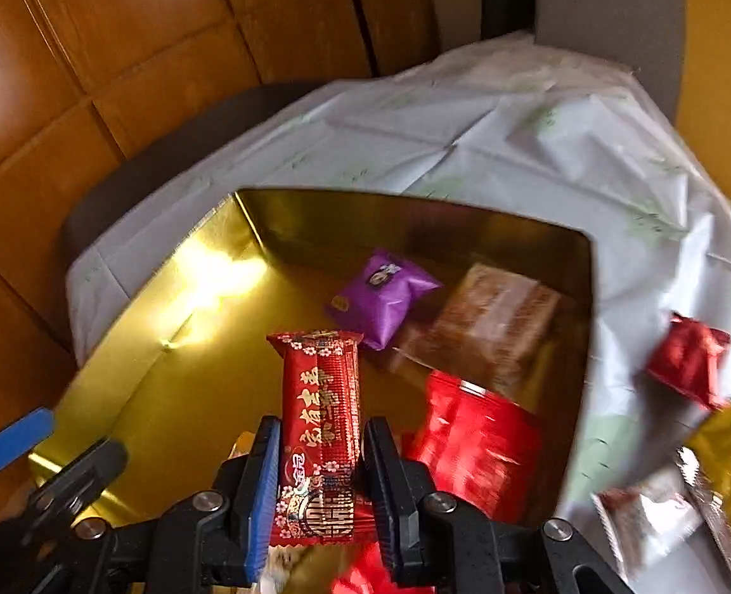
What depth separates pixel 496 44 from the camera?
68.9cm

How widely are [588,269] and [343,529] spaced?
185mm

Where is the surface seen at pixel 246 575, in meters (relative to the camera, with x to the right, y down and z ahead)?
(-0.021, 0.053, 0.058)

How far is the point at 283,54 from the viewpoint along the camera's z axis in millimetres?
862

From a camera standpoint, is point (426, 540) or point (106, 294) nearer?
point (426, 540)

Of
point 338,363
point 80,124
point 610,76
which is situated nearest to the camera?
point 338,363

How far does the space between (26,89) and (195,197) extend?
1.722ft

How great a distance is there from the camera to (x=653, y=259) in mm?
239

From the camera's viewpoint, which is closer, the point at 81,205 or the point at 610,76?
the point at 610,76

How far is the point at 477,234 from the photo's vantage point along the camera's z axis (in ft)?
0.797

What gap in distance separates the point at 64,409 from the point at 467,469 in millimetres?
250

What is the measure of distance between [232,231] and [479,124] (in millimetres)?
291

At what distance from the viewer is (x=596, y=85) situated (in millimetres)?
482

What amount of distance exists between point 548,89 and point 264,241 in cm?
47.1

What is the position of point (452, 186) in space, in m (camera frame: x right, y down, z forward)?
(0.080, -0.100, 0.338)

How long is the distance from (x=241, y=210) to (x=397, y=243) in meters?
0.139

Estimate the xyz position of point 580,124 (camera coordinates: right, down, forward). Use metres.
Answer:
(0.248, -0.197, 0.363)

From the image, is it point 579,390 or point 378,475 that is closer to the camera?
point 378,475

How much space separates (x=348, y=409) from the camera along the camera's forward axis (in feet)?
0.386

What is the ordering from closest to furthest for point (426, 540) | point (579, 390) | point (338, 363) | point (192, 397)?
point (426, 540)
point (338, 363)
point (579, 390)
point (192, 397)

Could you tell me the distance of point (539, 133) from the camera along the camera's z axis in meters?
0.358

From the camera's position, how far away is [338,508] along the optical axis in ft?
0.323

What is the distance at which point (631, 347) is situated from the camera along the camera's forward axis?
20.0 centimetres
